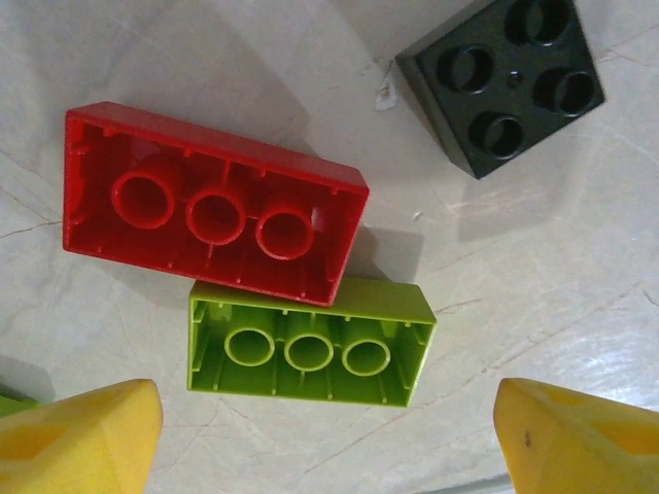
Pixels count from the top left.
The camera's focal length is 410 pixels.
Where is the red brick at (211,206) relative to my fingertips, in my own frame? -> left: 2.7 cm, up: 3.9 cm and forward: 2.2 cm
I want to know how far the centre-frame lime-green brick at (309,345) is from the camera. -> about 11.6 cm
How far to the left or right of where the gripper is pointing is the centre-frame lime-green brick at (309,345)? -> left: 0.5 cm
